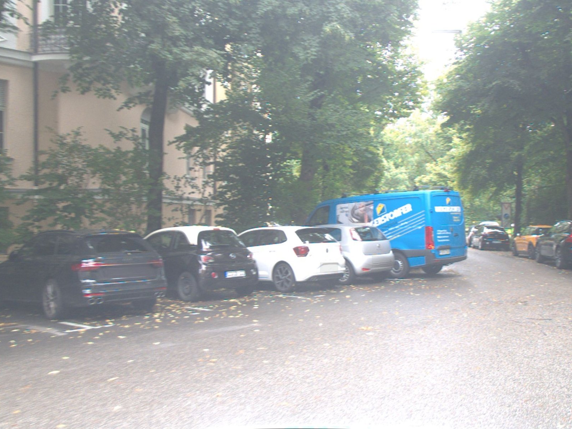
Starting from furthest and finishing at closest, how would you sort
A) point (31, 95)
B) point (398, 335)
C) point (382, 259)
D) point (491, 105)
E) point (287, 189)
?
point (491, 105), point (287, 189), point (31, 95), point (382, 259), point (398, 335)

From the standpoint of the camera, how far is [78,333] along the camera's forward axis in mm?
8413

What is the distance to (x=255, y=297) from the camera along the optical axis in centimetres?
1212

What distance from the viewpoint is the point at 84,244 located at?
9319mm

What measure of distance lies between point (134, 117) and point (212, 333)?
14.9m

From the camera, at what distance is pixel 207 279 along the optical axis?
11.2m

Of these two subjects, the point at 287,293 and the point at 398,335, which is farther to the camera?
the point at 287,293

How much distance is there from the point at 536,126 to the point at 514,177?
11219 mm

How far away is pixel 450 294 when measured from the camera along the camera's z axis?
40.2ft

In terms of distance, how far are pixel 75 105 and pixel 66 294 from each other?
39.6 ft

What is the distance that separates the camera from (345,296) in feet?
38.8

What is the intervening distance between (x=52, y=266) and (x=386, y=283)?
8119 mm

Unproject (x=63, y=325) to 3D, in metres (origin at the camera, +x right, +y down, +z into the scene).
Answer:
(-3.37, 1.60, 8.83)

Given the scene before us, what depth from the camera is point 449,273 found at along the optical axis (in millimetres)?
16633

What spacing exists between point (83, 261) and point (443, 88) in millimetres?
25276

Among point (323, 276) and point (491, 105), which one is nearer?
point (323, 276)

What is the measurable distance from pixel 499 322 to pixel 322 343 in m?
3.32

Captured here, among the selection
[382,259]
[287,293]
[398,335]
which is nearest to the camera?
[398,335]

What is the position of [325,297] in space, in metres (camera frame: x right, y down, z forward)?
(0.80, 1.60, 11.66)

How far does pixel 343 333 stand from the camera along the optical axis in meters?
7.76

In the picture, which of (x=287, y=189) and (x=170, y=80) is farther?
(x=287, y=189)

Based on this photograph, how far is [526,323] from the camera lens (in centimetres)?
873

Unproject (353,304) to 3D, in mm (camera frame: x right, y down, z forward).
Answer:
(1233, 1578, 10597)
